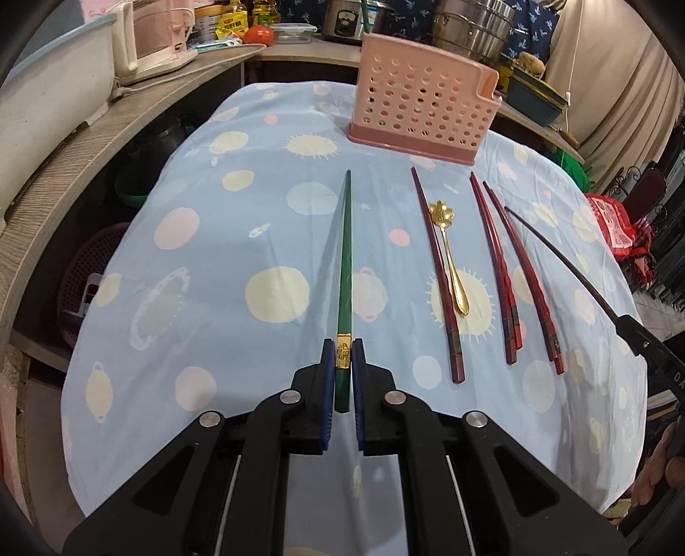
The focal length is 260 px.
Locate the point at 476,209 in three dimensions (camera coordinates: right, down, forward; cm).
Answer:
(15.1, -7.7, 26.5)

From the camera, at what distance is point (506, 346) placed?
18.2 cm

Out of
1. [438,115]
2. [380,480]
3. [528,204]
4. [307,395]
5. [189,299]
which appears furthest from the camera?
[528,204]

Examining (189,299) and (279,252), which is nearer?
(189,299)

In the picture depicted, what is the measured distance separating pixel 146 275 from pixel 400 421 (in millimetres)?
208

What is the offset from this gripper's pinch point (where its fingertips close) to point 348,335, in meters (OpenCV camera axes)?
(0.003, -0.006, 0.001)

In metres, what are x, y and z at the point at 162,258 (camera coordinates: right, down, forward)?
(-0.149, -0.016, 0.180)

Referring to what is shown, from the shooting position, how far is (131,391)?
0.399ft

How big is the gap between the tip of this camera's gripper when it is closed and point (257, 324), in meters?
0.068

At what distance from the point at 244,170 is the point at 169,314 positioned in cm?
16.8

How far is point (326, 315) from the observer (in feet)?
0.588

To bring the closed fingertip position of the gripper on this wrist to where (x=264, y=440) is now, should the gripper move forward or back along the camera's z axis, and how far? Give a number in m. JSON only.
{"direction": "back", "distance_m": 0.076}

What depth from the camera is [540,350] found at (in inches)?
7.24

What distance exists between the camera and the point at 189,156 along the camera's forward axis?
25.9 cm

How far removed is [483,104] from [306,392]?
350 mm

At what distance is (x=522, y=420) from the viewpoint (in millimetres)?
149

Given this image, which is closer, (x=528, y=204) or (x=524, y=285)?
(x=524, y=285)

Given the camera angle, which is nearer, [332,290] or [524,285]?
[332,290]

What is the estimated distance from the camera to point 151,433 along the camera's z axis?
0.112 m

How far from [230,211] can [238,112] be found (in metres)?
0.213

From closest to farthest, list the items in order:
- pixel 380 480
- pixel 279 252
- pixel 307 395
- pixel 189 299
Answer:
pixel 307 395
pixel 380 480
pixel 189 299
pixel 279 252

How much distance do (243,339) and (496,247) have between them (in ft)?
0.797

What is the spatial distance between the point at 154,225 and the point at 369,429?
0.798 feet

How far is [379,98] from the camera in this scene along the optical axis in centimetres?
25.3

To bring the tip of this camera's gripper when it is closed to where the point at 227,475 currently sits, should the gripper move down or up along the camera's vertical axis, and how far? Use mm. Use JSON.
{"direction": "down", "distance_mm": 19}

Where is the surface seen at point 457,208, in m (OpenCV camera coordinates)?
(0.125, -0.076, 0.261)

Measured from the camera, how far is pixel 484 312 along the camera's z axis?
7.77 inches
